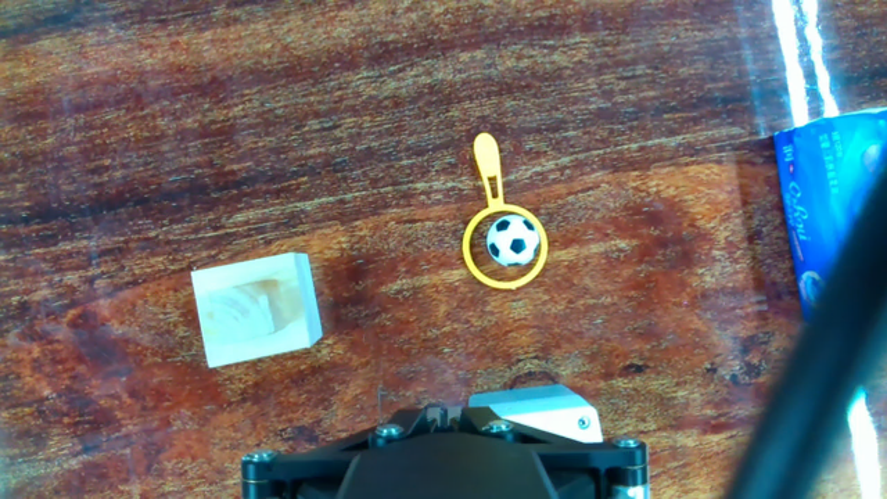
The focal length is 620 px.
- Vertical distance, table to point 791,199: 16 mm.
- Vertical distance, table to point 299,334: 60 mm.
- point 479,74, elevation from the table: 0 mm.
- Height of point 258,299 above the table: 87 mm.
